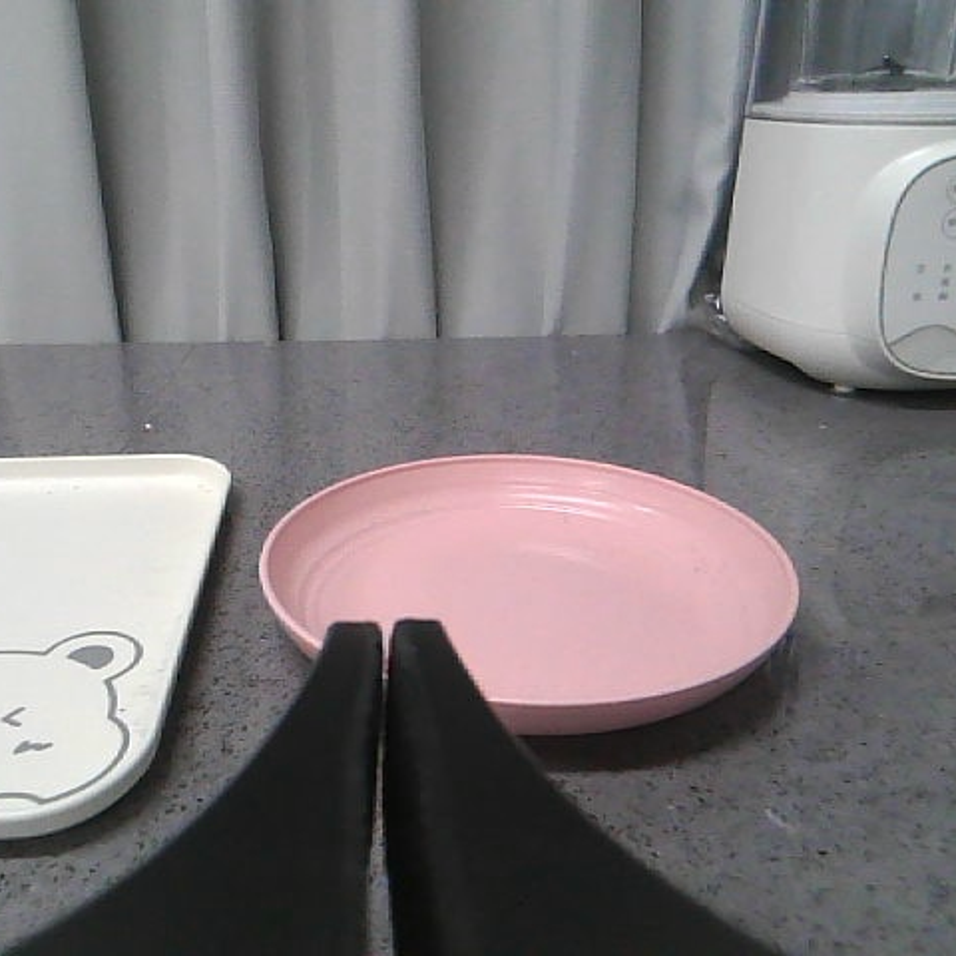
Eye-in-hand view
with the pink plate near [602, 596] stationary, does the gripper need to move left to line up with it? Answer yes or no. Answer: no
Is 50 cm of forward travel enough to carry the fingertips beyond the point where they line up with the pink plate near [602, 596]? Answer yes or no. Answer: yes
